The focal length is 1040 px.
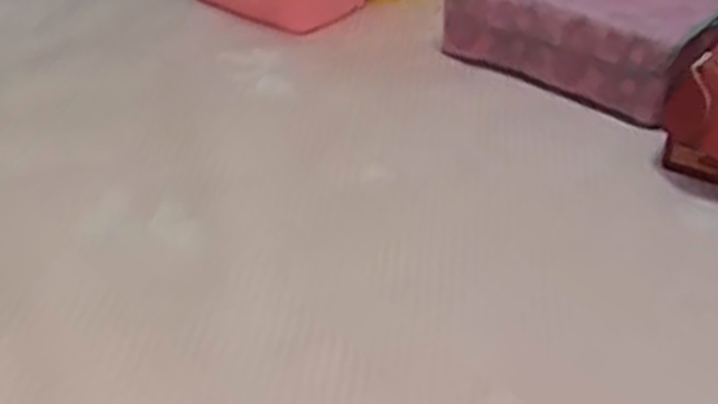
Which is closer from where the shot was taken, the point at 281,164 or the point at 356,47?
the point at 281,164

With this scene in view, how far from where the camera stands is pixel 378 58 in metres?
1.355

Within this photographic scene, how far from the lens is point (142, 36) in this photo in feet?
4.971

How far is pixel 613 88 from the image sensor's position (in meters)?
1.236

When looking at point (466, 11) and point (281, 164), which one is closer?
point (281, 164)

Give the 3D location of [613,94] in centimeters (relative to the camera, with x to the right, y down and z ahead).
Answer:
(30.2, -12.7, 123.5)

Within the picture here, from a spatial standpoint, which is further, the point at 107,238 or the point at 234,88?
the point at 234,88

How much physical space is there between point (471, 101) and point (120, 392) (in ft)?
2.035

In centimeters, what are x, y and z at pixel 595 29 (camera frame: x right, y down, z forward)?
(27.2, -19.8, 120.0)

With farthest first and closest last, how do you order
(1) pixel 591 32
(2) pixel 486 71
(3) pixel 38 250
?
(2) pixel 486 71, (1) pixel 591 32, (3) pixel 38 250

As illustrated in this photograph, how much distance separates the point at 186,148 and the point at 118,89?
0.446 feet

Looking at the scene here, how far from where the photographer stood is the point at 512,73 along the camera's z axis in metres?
1.321

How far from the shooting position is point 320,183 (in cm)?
106.1

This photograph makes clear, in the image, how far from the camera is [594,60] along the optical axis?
123.7 centimetres

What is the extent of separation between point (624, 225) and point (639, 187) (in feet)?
0.245

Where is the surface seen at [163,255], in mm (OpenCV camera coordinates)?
(-175, 49, 946)

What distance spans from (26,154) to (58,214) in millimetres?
137

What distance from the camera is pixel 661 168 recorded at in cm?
112.5

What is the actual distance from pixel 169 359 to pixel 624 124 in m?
0.640

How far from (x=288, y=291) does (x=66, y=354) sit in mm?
190

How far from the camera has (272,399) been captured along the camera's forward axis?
31.44 inches

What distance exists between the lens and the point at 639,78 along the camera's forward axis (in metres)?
1.207

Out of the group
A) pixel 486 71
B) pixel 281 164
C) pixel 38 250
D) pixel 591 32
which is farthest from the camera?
pixel 486 71
